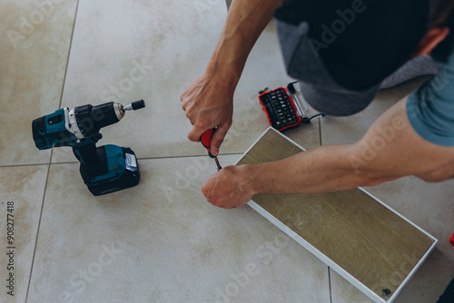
(1) i need the depth for the surface at 29,155
Solution: 4.3 feet
(2) Could you estimate how far the cordless drill is from the camera?
Solution: 3.8 feet
(3) Give the depth of the screwdriver relative to the camera.
Solution: 3.7 feet
(4) Could you estimate how far the surface at 239,219 is from the camera?
Solution: 4.1 feet
(5) Let me know the depth of the surface at 304,207.
Solution: 3.9 feet
(6) Let me know the depth of the surface at 25,128.
Solution: 4.4 feet
